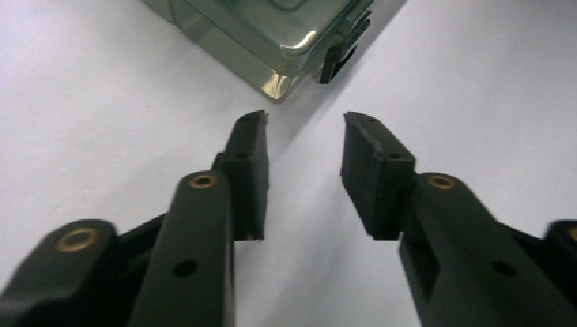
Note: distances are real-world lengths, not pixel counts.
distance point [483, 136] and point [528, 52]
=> 7.4 cm
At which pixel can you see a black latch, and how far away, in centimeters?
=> [334, 60], 12.8 cm
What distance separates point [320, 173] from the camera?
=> 13.7 cm
